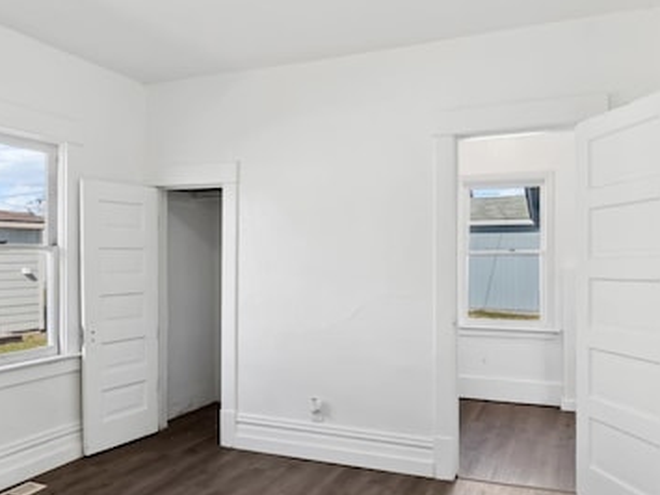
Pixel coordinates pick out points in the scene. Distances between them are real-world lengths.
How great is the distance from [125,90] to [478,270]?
3.79m

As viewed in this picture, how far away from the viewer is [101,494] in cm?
337

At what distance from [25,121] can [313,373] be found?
8.19 feet

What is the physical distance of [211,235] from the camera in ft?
18.2

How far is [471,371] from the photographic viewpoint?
228 inches

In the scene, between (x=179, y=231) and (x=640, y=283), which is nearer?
(x=640, y=283)

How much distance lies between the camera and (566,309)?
17.5ft

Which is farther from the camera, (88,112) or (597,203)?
(88,112)

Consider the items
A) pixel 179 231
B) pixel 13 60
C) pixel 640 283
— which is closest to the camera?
pixel 640 283

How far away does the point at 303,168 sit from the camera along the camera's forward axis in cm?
412

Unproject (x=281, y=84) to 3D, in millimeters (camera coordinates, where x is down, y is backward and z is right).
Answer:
(-1176, -4229, -350)

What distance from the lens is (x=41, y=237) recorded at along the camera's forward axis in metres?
3.94

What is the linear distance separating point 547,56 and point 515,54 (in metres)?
0.19

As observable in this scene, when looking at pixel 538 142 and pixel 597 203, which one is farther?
pixel 538 142

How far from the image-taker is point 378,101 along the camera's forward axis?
3.92 metres

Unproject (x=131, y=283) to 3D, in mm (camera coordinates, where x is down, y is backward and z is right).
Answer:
(281, -4369, -1510)

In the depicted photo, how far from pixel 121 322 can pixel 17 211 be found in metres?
1.06

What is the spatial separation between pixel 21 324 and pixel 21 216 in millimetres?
705

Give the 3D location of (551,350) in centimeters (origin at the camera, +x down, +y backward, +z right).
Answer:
(100, -547, 213)

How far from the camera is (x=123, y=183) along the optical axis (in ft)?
14.3

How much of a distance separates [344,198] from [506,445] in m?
2.22

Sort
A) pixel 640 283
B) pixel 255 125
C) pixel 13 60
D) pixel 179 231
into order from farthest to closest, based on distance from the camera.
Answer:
pixel 179 231, pixel 255 125, pixel 13 60, pixel 640 283

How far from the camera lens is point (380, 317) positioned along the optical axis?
3863mm
